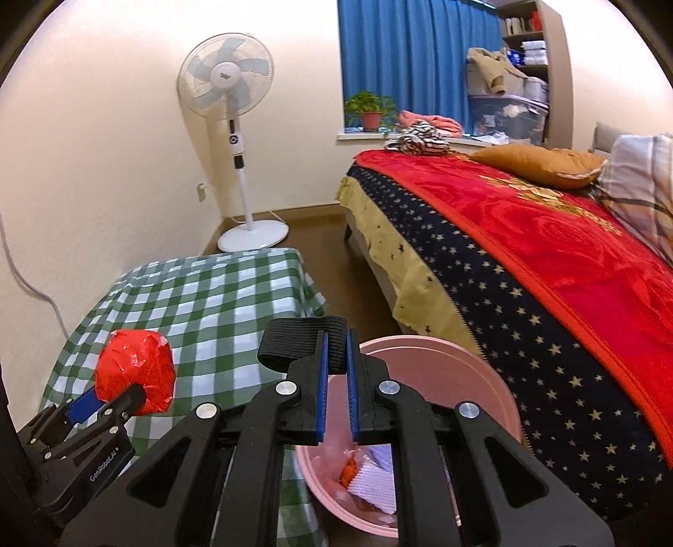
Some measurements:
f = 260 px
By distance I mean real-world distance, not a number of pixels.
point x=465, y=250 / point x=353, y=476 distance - 385 mm
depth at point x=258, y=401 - 67 mm
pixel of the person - Not in view
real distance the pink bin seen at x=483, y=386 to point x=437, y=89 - 2387 mm
